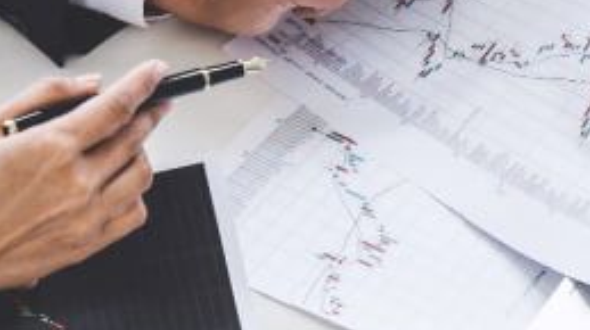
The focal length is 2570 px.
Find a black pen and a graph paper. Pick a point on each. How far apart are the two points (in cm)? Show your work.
Black pen: at (160, 92), depth ≈ 132.7 cm
Graph paper: at (372, 244), depth ≈ 140.0 cm
Difference across the image ≈ 13.2 cm
Depth difference = 140.0 - 132.7 = 7.3 cm
Total distance = √(difference across the image² + depth difference²) = √(13.2² + 7.3²) = 15.1 cm
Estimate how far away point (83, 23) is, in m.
1.49
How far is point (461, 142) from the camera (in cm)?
143.4
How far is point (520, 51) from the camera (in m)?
1.45
